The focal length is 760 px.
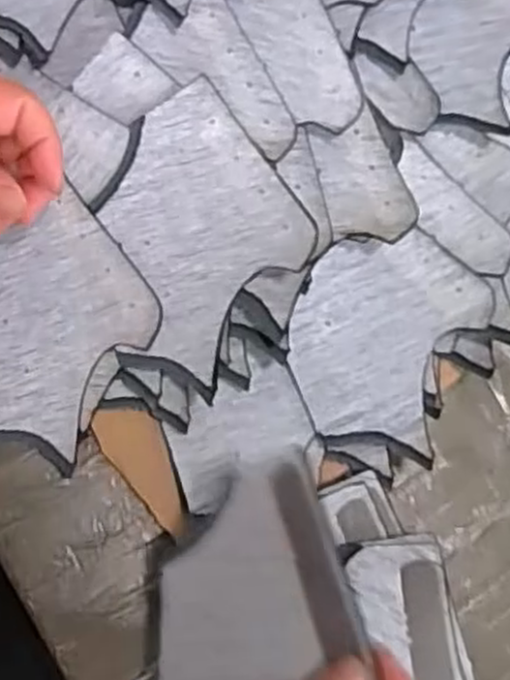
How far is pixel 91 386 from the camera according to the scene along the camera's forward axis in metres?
0.371

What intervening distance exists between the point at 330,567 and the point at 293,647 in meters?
0.035

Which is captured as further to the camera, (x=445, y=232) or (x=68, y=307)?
(x=445, y=232)

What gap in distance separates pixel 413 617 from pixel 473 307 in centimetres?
14.8

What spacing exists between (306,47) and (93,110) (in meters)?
0.112

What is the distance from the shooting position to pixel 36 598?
0.361 meters

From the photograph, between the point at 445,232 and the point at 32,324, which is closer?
the point at 32,324

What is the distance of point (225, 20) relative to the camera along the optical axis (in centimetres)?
38.5

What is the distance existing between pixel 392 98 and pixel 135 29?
0.138 metres

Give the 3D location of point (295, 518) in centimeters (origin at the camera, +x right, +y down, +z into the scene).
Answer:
(1.4, 7.1, 31.5)

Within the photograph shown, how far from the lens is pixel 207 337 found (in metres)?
0.363

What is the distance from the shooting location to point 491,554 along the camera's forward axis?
405mm

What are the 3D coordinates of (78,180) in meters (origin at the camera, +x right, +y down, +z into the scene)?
(-0.088, -0.079, 0.365)

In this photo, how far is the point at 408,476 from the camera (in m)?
0.407

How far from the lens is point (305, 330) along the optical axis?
38.9 cm

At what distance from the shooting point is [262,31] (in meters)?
0.386

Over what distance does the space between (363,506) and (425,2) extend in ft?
0.884

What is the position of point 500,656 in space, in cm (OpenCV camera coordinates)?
(11.4, 15.1, 39.8)

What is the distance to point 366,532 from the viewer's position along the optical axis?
36.9 cm

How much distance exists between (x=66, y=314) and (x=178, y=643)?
15.9 cm
